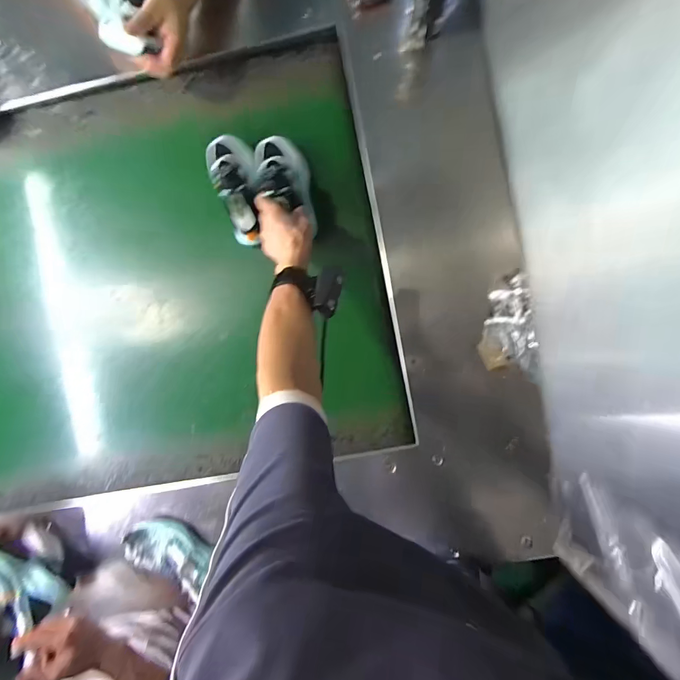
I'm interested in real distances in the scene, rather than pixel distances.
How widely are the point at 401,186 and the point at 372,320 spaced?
244mm

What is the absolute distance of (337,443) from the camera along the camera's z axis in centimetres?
69.4

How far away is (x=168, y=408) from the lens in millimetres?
761

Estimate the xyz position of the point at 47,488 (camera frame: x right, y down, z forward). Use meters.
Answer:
(-0.626, 0.318, 0.785)

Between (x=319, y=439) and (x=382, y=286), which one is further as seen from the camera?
(x=382, y=286)

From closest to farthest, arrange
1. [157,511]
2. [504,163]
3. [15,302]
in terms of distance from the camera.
[504,163] < [157,511] < [15,302]

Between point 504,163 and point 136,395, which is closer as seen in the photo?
point 504,163

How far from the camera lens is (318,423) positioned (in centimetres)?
33.4

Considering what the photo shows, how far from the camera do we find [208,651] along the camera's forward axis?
0.595 ft

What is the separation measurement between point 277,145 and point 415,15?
11.55 inches

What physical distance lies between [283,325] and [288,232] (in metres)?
0.19

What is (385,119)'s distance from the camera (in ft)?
2.12

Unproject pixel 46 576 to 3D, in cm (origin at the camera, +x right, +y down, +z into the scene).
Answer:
(-54.6, 44.1, 68.4)

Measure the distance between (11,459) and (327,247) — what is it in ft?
3.30

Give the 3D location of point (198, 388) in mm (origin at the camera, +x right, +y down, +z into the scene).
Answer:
(-291, 101, 758)

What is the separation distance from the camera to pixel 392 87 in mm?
628

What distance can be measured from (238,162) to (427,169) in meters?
0.34

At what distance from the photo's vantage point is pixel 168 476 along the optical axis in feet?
2.40

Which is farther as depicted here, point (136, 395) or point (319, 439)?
point (136, 395)

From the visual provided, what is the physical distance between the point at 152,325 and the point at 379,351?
1.510 feet

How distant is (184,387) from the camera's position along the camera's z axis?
76.0 centimetres

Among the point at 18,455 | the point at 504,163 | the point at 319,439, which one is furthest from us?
the point at 18,455

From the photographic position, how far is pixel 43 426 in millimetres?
1005
